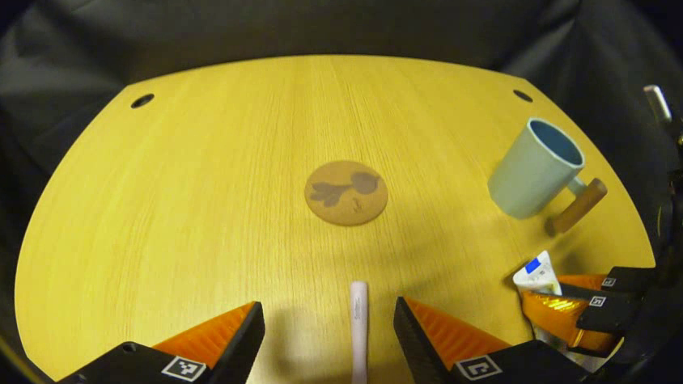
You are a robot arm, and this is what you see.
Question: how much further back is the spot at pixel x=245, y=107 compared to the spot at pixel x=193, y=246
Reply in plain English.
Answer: 14.4cm farther.

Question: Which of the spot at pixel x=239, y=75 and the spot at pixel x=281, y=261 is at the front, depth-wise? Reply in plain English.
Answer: Pretty sure it's the spot at pixel x=281, y=261.

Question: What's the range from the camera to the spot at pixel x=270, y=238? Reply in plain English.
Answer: Approximately 21.9cm.

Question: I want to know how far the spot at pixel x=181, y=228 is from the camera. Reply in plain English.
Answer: It's 21.7cm away.

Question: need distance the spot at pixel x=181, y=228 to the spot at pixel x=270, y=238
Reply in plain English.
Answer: They're about 9.5cm apart.

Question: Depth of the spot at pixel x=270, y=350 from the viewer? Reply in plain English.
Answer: That's 15.9cm.

